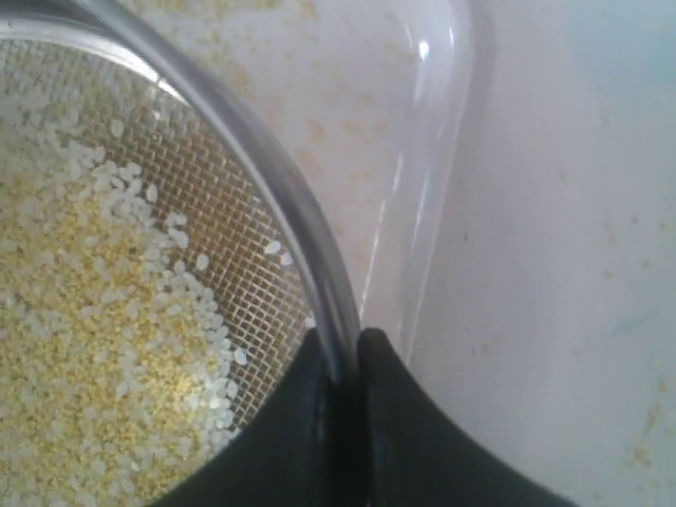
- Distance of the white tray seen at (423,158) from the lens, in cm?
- That's 16.9 centimeters.
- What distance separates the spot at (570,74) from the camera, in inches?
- About 6.3 inches from the camera.
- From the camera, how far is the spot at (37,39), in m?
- The depth is 0.137 meters.
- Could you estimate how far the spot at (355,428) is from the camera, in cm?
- Depth: 9.5 centimeters.
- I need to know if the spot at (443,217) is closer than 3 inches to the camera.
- no
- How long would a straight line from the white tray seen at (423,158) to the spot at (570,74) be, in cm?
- Estimated: 5.0 centimeters.
